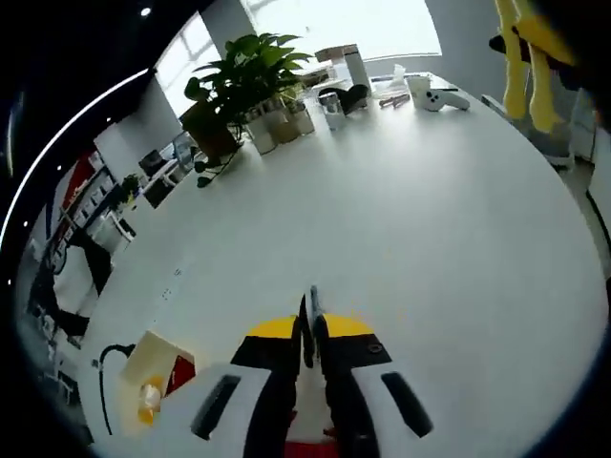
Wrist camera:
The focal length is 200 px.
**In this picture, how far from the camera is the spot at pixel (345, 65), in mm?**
1119 mm.

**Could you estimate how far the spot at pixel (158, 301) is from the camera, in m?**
0.243 m.

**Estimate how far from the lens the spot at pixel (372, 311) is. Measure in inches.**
5.5 in.

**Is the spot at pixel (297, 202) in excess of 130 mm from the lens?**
Yes.

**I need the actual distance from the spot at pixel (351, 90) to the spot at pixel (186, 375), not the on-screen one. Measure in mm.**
639 mm.

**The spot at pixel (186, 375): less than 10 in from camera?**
Yes.

